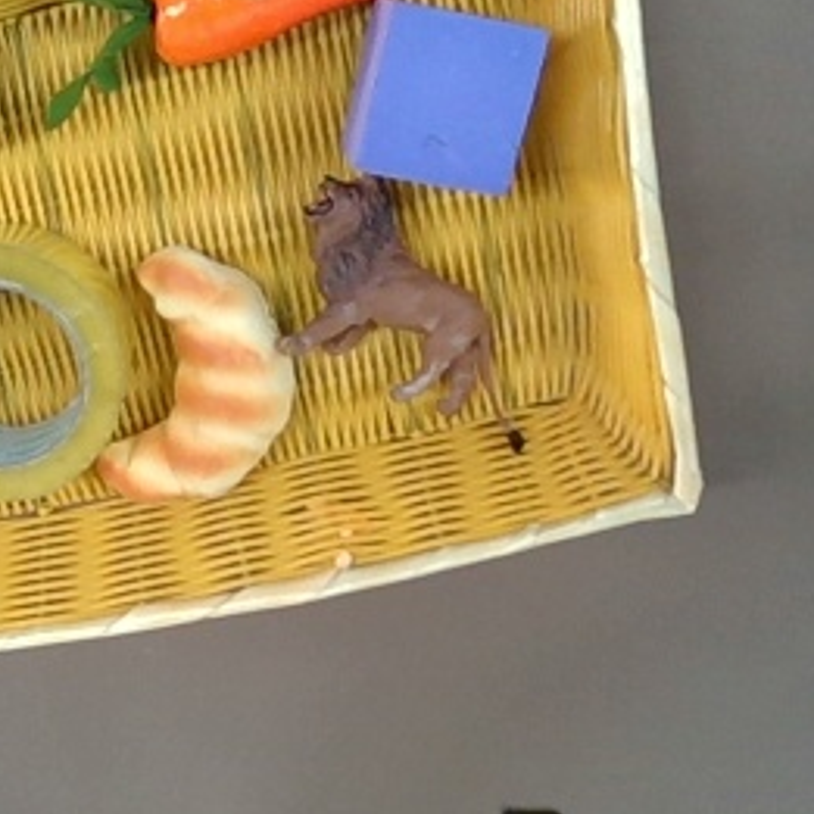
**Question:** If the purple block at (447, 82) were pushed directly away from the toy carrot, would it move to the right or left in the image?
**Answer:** right

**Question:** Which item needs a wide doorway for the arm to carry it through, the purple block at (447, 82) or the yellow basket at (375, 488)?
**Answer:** the yellow basket

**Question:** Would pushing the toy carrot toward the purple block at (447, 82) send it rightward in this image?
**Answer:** yes

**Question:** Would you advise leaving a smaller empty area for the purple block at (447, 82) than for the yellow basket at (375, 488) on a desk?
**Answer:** yes

